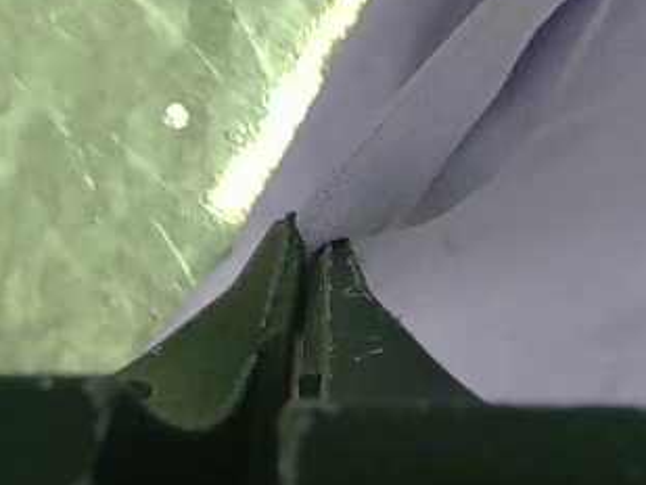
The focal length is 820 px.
How far is the surface at (266, 312) from me, looking through this camera?
101 mm.
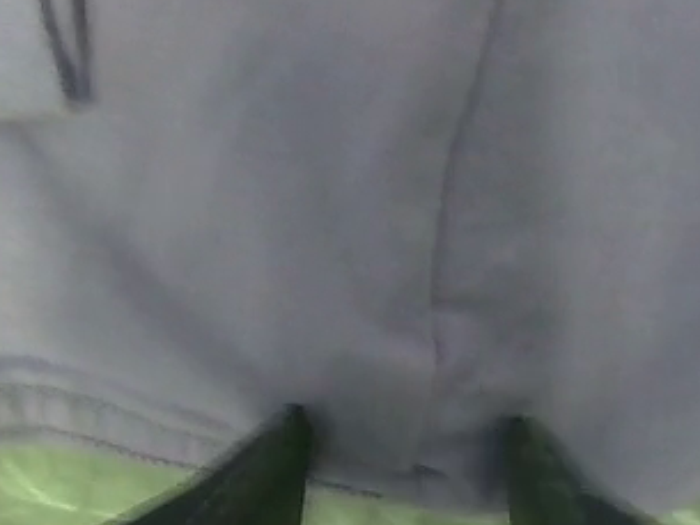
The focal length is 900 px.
How far is the surface at (157, 5) from me, looking through this camera?
129 mm.
